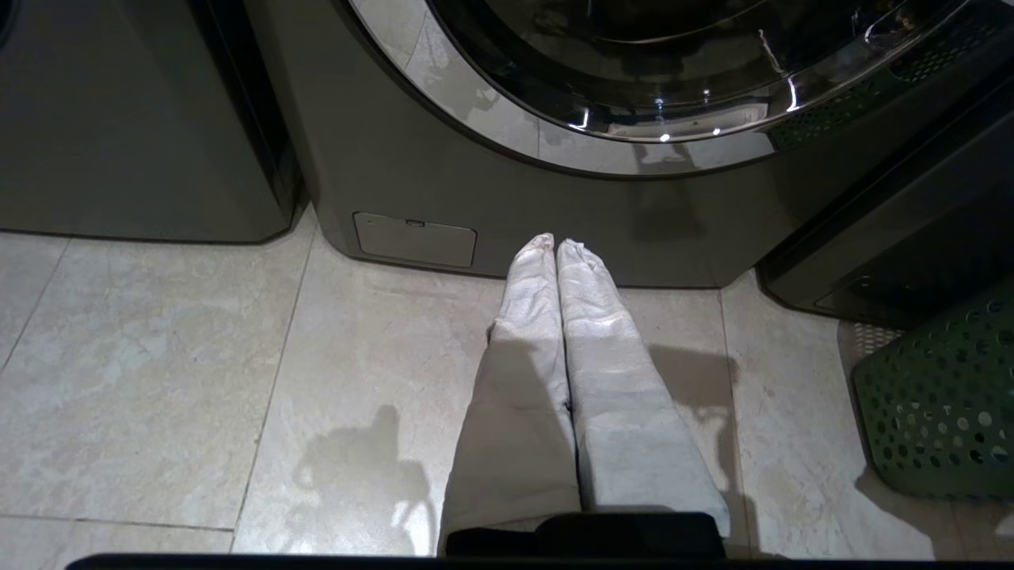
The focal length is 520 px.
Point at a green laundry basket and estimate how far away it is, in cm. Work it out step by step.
Position in the image: (935, 382)
Opposite edges: (933, 320), (933, 497)
Apparent span = 497 − 320 = 177 px
Physical span ≈ 23.7 cm
Depth = focal length × physical span / apparent span = 520 × 23.7 / 177 = 69.6 cm
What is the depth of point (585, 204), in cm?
61.9
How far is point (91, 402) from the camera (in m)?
0.67
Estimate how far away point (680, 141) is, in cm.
50.8
